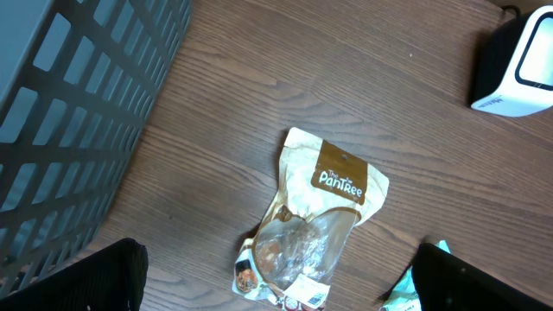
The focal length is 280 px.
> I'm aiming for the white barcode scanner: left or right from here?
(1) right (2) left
1
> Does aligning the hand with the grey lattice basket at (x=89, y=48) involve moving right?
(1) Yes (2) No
2
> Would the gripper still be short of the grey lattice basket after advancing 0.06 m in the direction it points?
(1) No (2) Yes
2
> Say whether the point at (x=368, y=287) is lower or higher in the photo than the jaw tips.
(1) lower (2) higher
1
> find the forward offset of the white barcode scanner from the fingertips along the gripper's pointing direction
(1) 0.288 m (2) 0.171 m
1
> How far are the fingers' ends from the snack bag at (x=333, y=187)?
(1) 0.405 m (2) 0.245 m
2
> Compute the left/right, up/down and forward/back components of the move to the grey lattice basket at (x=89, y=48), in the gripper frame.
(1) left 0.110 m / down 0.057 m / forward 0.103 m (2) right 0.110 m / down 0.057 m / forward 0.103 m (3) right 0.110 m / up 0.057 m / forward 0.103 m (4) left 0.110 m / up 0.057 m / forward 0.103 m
4
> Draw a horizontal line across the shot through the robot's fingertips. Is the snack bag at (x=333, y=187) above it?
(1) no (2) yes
2
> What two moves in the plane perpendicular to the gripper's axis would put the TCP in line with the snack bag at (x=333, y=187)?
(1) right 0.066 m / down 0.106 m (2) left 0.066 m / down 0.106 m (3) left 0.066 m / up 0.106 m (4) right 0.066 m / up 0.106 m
1
